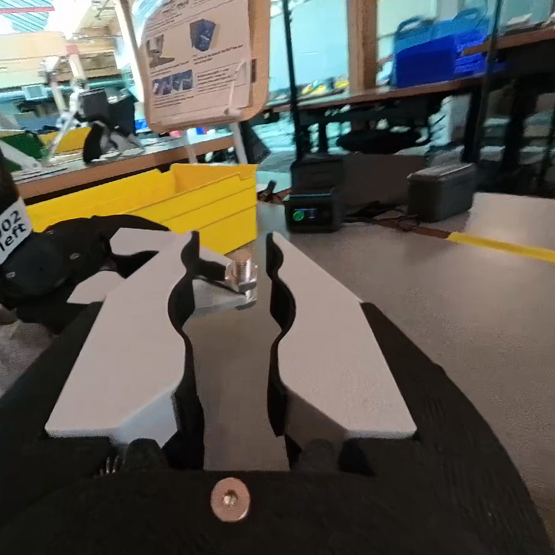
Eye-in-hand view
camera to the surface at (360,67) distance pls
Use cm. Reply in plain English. I'd estimate 265.5 cm.
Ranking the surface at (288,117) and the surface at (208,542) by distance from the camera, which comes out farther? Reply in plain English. The surface at (288,117), by depth.
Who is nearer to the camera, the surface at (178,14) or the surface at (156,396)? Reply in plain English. The nearer one is the surface at (156,396).
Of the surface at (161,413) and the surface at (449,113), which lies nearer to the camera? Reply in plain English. the surface at (161,413)
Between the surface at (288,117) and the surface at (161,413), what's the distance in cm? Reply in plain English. Around 515.2 cm, point to point.
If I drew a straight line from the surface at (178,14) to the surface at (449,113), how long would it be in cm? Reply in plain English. That's roughly 366.2 cm.
